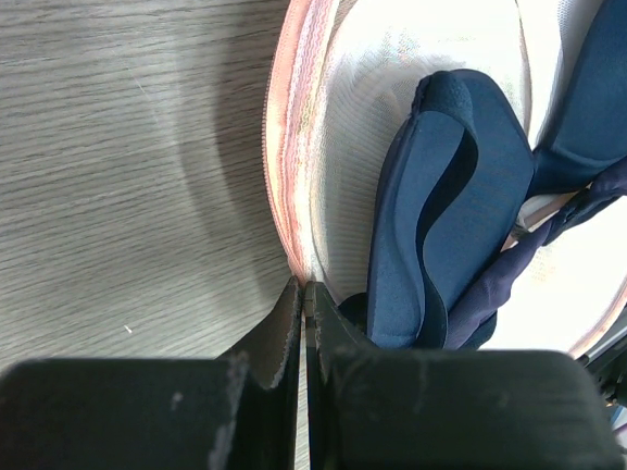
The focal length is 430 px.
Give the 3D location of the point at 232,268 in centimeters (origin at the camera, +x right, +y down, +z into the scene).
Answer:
(-3.3, 1.3, 17.1)

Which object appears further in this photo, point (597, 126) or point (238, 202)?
point (597, 126)

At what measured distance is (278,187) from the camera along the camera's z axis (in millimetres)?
132

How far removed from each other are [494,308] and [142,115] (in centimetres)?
17.2

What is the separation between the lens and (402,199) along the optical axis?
15.6cm

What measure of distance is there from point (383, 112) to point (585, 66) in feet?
0.37

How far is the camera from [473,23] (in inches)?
7.04

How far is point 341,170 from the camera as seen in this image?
0.546 feet

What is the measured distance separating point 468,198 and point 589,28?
109mm

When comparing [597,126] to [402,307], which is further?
[597,126]

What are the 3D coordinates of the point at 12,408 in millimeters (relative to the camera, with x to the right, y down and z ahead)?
(-22, 13, 31)

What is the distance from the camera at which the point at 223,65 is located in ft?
0.47

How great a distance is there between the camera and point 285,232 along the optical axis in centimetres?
13.7

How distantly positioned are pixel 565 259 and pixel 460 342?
15.8 centimetres

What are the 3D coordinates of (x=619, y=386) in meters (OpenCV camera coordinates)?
(0.305, 0.151, 0.419)

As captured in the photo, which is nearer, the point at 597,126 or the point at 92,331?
the point at 92,331

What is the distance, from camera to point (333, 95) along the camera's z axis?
0.485ft

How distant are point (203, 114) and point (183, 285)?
0.06 m

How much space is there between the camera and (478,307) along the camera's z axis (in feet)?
0.64

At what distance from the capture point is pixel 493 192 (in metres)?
0.20

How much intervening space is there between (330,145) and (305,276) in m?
0.05

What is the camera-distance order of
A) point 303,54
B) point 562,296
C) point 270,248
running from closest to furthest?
point 303,54 → point 270,248 → point 562,296

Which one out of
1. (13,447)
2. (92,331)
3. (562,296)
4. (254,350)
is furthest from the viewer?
(562,296)
